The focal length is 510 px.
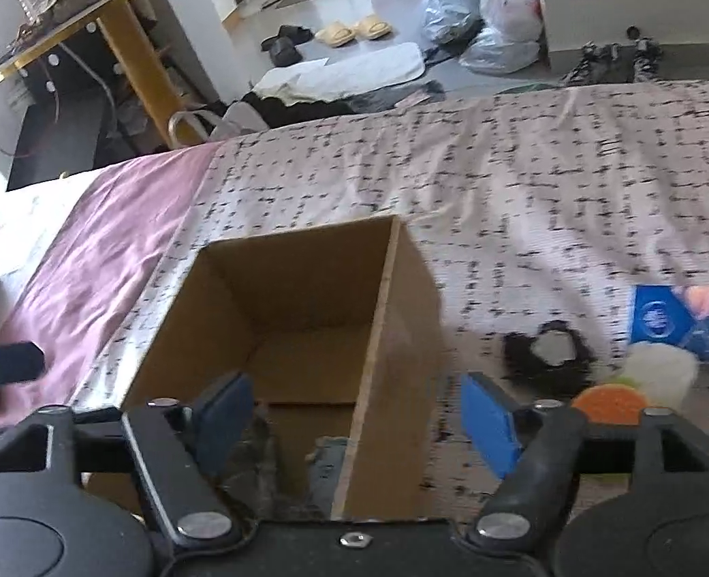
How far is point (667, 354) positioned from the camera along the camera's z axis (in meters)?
0.252

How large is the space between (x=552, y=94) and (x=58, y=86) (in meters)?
1.342

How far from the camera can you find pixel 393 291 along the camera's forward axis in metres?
0.265

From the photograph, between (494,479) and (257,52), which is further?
(257,52)

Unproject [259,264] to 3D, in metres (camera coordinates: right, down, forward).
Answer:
(-0.068, -0.017, 0.359)

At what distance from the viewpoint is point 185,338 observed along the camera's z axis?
0.334 m

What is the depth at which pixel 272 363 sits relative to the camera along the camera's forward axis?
1.260ft

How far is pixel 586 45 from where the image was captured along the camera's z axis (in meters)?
1.165

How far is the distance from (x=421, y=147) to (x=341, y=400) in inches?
11.69

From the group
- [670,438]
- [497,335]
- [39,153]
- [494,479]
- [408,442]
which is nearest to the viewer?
[670,438]

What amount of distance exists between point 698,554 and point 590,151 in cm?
45.8

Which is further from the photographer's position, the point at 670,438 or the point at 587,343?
the point at 587,343

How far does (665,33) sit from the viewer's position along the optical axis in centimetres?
116.0

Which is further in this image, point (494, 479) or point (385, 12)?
point (385, 12)

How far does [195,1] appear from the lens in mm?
1561

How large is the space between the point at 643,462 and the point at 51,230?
0.840 m

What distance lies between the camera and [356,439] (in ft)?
0.674

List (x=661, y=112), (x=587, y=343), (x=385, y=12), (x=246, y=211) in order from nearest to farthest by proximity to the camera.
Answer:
(x=587, y=343)
(x=661, y=112)
(x=246, y=211)
(x=385, y=12)

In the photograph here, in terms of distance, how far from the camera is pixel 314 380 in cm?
35.9

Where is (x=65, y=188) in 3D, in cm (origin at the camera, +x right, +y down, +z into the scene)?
(-50.8, -16.8, 77.8)

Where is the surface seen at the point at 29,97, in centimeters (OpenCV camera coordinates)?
(-106.1, -60.4, 132.2)

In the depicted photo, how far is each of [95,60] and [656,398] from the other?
4.874ft

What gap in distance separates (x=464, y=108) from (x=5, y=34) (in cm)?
160.9
